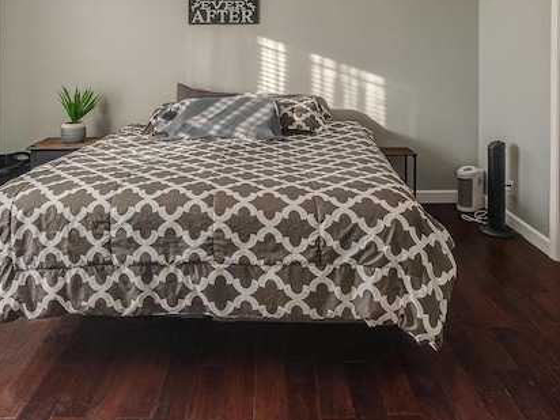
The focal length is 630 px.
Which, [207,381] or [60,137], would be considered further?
[60,137]

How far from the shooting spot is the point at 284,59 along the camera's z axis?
4876 millimetres

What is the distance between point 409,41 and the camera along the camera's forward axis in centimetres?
489

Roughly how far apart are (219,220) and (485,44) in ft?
10.8

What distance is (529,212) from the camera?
13.4 feet

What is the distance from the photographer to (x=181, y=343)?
2579mm

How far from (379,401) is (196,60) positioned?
343 centimetres

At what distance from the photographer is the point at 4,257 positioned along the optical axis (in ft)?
7.61

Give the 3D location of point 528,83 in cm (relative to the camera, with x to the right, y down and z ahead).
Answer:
(155, -79, 399)

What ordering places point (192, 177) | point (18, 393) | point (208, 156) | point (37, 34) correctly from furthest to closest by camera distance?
1. point (37, 34)
2. point (208, 156)
3. point (192, 177)
4. point (18, 393)

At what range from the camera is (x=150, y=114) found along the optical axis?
4951 millimetres

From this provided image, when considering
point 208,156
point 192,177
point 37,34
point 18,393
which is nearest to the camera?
point 18,393

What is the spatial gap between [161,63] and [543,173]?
2.86m

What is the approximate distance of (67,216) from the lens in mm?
2311

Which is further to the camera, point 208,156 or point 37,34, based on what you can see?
point 37,34

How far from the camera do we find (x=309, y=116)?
419 cm

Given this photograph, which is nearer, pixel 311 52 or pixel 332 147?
pixel 332 147

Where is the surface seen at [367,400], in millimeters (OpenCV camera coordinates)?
(292, 636, 2135)

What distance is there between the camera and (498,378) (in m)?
2.29

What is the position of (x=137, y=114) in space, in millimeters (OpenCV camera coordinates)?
(-1124, -752, 4936)

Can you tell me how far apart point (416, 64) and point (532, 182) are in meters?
1.43

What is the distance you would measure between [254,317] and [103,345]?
0.69 meters

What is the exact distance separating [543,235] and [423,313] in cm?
199
